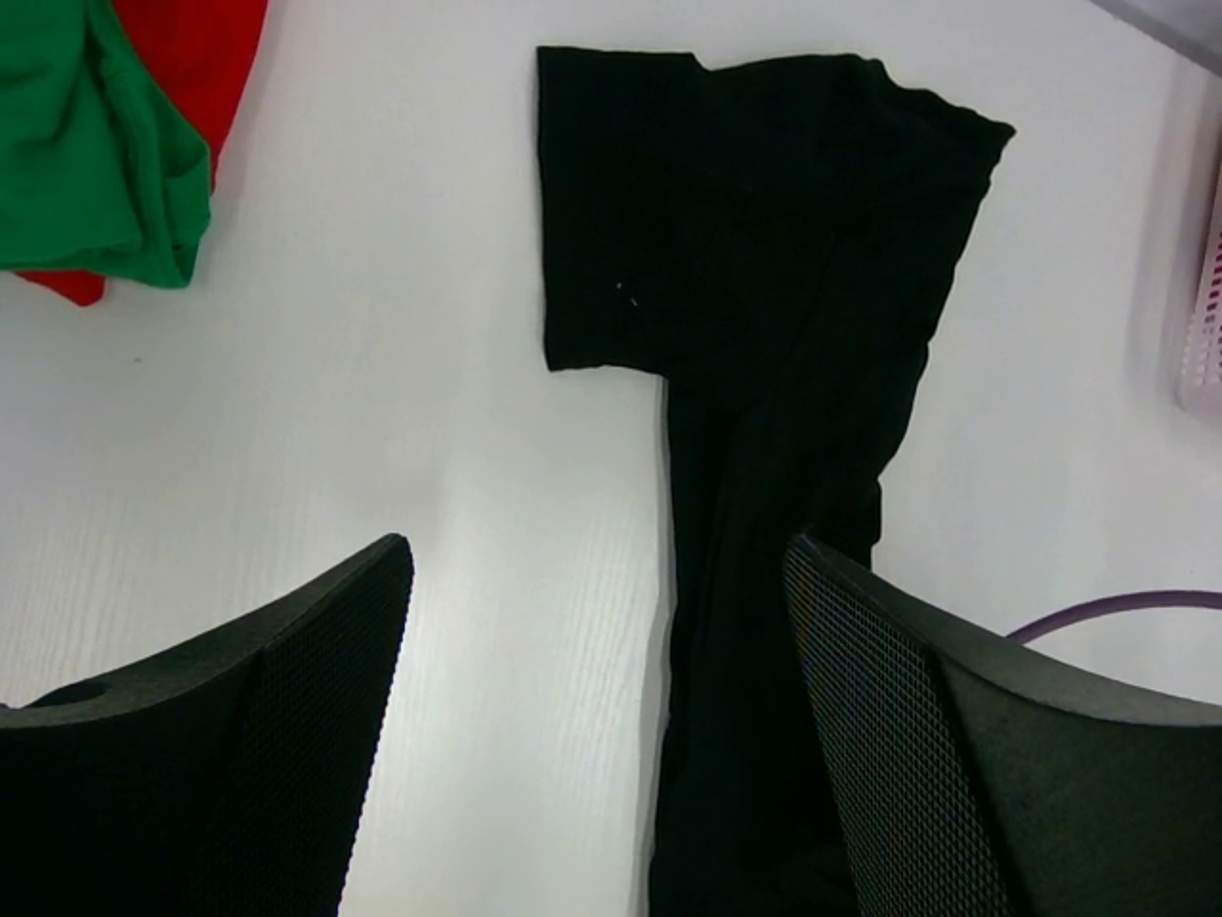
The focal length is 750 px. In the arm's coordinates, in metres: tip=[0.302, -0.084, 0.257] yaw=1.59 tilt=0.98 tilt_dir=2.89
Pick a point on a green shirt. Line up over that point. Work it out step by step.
Green shirt: at (94, 153)
Going straight down, the gripper lands at: (419, 521)
Offset right in the picture ≈ -0.131 m
Offset up in the picture ≈ 0.143 m
Picture right, in the arm's axes = (cos(yaw), sin(yaw)) = (cos(1.59), sin(1.59)) = (-0.019, 1.000)
Picture up, in the arm's axes = (-sin(yaw), cos(yaw)) = (-1.000, -0.019)
Move = offset right × picture right + offset up × picture up = -0.131 × (-0.019, 1.000) + 0.143 × (-1.000, -0.019) = (-0.141, -0.134) m
Target = tip + move = (0.302, -0.084) + (-0.141, -0.134) = (0.161, -0.218) m
Length of the move = √((-0.141)² + (-0.134)²) = 0.195 m
Already lined up (within 0.02 m)? 0.195 ≥ 0.02, so no
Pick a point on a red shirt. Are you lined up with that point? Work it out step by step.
Red shirt: at (191, 48)
Going straight down, the gripper lands at: (419, 521)
Offset right in the picture ≈ -0.103 m
Offset up in the picture ≈ 0.203 m
Picture right, in the arm's axes = (cos(yaw), sin(yaw)) = (cos(1.59), sin(1.59)) = (-0.019, 1.000)
Picture up, in the arm's axes = (-sin(yaw), cos(yaw)) = (-1.000, -0.019)
Move = offset right × picture right + offset up × picture up = -0.103 × (-0.019, 1.000) + 0.203 × (-1.000, -0.019) = (-0.201, -0.107) m
Target = tip + move = (0.302, -0.084) + (-0.201, -0.107) = (0.101, -0.191) m
Length of the move = √((-0.201)² + (-0.107)²) = 0.228 m
Lined up (within 0.02 m)? 0.228 ≥ 0.02, so no
